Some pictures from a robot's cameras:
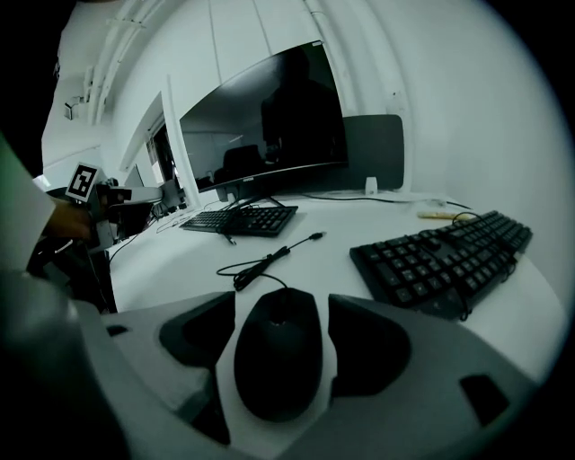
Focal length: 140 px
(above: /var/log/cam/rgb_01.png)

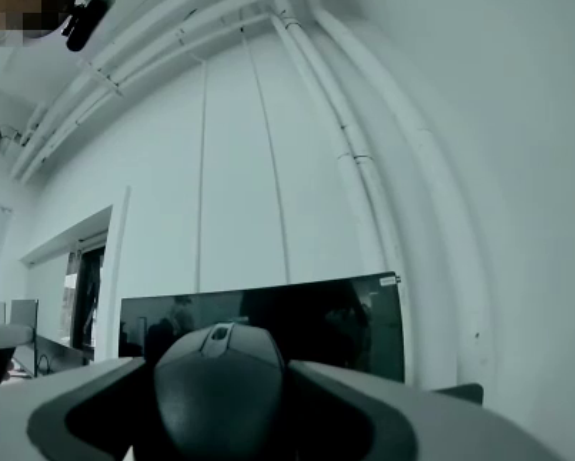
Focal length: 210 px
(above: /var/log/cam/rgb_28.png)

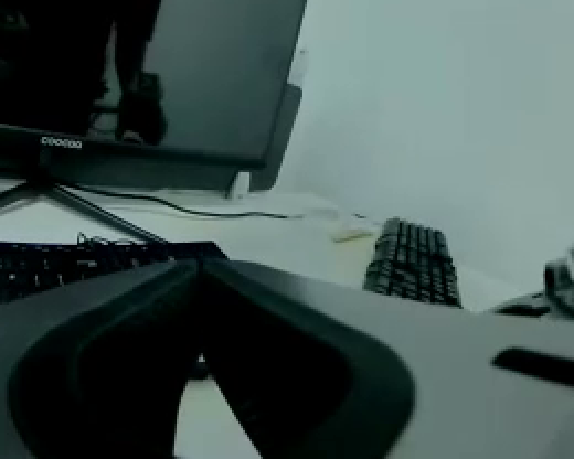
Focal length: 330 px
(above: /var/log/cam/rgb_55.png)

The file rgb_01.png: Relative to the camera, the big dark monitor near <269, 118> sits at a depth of 318mm.
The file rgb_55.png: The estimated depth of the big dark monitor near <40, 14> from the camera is 202mm.
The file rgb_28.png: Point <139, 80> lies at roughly 1163mm from the camera.
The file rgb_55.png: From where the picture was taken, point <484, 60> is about 687mm away.
